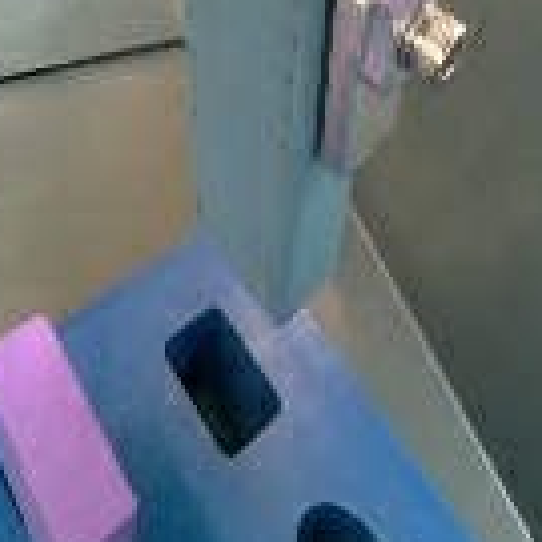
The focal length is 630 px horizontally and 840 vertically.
For this image, determine the depth of point column 102, row 375. Measure in inches. Digits only. Answer: 9.3
Which sits further from the lens, point column 178, row 46 or point column 299, row 114? Answer: point column 178, row 46
Point column 487, row 222 is less than 6 in from camera, true? Answer: no
What depth would a depth sensor at the camera report for point column 351, row 395, in inches? Digits only. Answer: 10.1
Which is further off, point column 254, row 110 or point column 503, row 515? Answer: point column 503, row 515
